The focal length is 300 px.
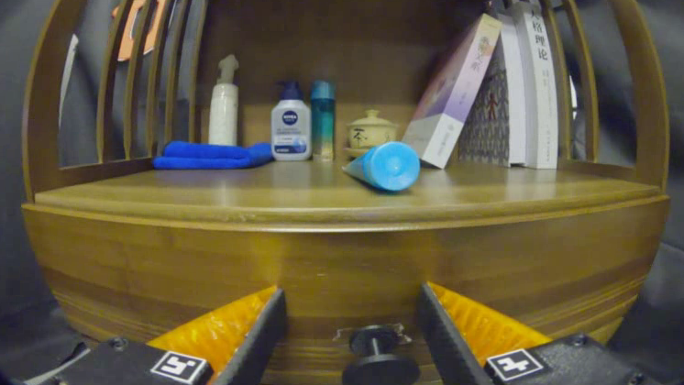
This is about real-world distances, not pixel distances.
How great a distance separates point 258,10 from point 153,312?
0.55m

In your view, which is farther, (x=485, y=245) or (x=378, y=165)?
(x=378, y=165)

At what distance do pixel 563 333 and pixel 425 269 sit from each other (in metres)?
0.16

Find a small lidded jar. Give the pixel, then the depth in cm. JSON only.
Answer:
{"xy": [370, 130], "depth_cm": 40.3}

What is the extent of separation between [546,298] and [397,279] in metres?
0.11

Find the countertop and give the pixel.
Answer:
(270,193)

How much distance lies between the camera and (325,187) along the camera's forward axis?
0.21m

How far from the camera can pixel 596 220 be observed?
0.14 meters

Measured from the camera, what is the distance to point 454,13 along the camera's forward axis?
0.44 m

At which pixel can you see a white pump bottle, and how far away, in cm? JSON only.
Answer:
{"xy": [292, 126], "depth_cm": 43.6}

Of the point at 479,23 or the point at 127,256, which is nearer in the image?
the point at 127,256

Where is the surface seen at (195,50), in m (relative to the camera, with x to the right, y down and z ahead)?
(-0.260, -0.278, 0.411)

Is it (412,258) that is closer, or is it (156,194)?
(412,258)

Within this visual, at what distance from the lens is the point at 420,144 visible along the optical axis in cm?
34.4

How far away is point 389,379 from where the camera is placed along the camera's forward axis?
108 millimetres

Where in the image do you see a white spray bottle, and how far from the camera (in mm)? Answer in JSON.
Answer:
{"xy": [224, 104], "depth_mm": 422}

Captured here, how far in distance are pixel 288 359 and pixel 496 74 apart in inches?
16.57

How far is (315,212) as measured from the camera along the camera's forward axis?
0.470 feet

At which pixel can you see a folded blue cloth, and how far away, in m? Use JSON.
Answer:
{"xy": [209, 156], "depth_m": 0.338}

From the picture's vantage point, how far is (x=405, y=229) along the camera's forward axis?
135 millimetres

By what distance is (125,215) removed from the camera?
0.14 m

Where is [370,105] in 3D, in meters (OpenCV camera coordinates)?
(0.048, -0.166, 0.474)

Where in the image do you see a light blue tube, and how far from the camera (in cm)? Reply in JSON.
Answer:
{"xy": [387, 168], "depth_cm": 17.6}
